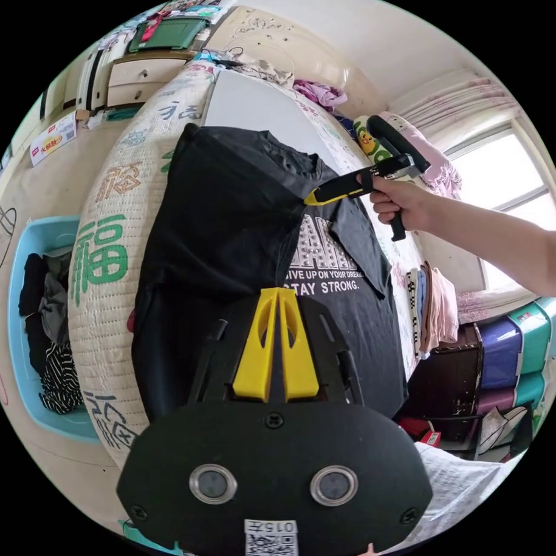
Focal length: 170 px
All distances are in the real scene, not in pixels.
dist the point at (411, 319) to the point at (289, 154):
77.0 cm
dist the point at (172, 375) to the point at (375, 195):
35.1 cm
dist the point at (386, 250) to the point at (241, 372):
69.1 cm
camera range to the point at (375, 195):
21.7 cm
farther from viewpoint the point at (386, 250) vs the point at (241, 372):
The point at (386, 250)
